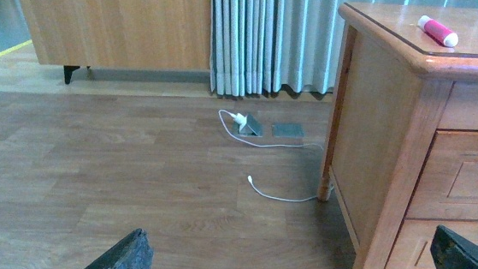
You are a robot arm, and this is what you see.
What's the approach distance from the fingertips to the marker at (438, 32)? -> 37.2 cm.
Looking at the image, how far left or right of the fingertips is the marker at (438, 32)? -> Right: 22.0 cm.
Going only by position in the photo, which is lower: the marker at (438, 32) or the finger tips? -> The finger tips.
